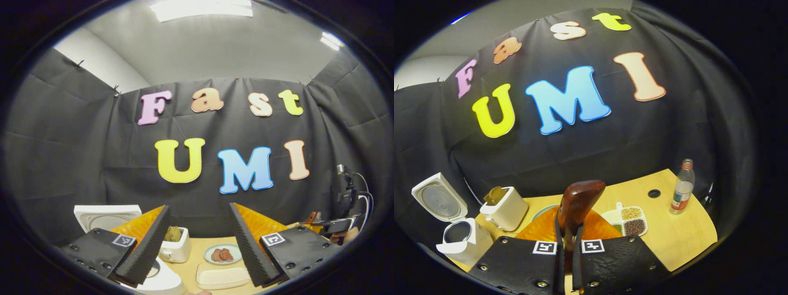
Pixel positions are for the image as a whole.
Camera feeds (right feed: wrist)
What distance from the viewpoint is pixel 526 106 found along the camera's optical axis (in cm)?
54.9

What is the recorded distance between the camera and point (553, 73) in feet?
1.663

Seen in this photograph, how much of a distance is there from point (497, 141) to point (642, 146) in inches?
29.13

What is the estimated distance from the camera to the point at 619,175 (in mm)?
619

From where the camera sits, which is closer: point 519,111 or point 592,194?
point 592,194

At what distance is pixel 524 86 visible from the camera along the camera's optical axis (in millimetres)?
524

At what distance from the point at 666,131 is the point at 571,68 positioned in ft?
1.774

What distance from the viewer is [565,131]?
1.876ft

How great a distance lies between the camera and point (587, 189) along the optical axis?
0.080 m

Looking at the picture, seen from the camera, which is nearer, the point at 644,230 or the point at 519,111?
the point at 644,230

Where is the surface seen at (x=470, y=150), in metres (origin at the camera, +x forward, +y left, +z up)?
(0.587, 0.772, -0.022)

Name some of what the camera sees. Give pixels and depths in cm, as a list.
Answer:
- divided grain tray (628,219): 36.7 cm

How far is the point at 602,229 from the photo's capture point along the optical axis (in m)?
0.088

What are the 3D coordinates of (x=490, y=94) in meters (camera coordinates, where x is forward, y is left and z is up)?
(0.519, 0.542, 0.351)

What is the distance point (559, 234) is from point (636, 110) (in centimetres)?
57.0

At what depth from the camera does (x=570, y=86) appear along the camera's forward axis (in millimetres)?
518

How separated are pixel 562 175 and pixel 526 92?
503 millimetres

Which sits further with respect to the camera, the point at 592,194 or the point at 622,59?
the point at 622,59
